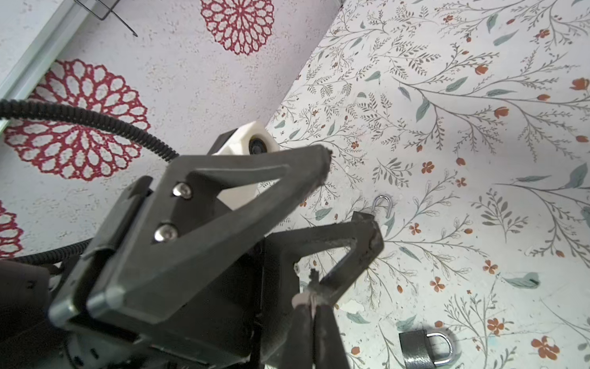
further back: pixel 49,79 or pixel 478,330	Pixel 49,79
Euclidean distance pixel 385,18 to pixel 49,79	24 in
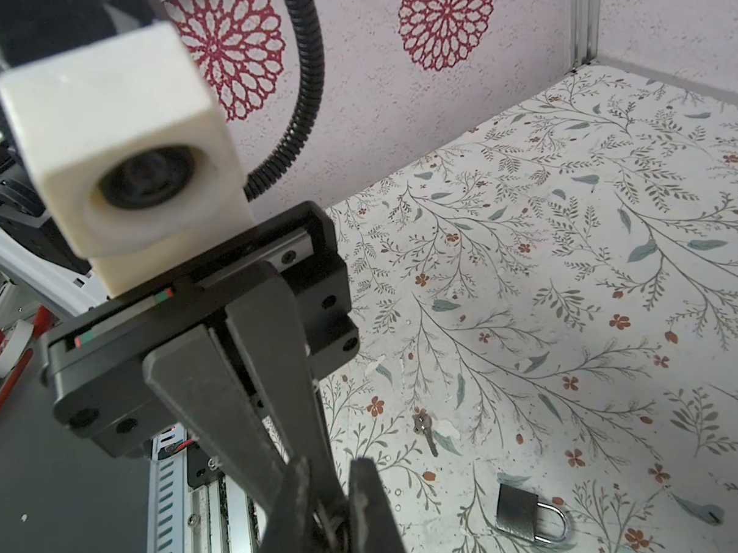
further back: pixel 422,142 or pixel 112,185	Pixel 422,142
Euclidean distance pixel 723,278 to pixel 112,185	20 in
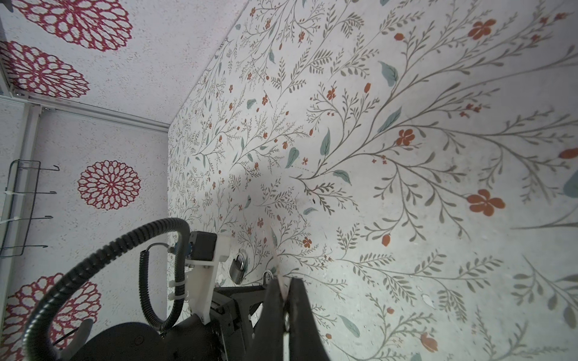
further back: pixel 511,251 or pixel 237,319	Pixel 237,319
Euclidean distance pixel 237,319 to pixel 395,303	7 in
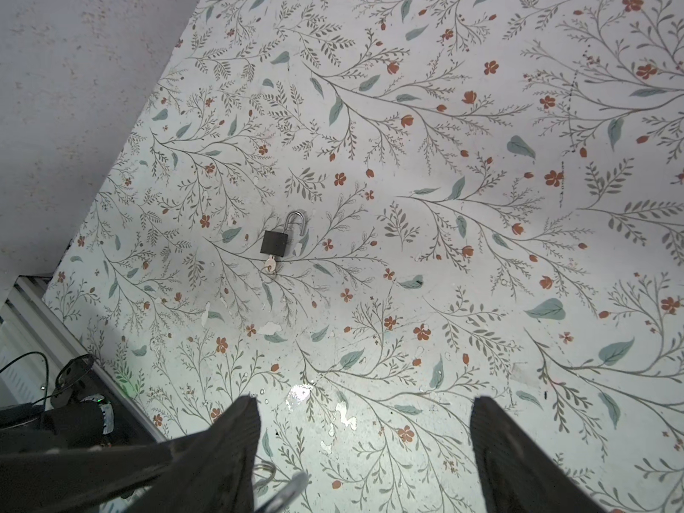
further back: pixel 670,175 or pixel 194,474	Pixel 670,175
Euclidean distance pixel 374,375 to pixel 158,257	14 in
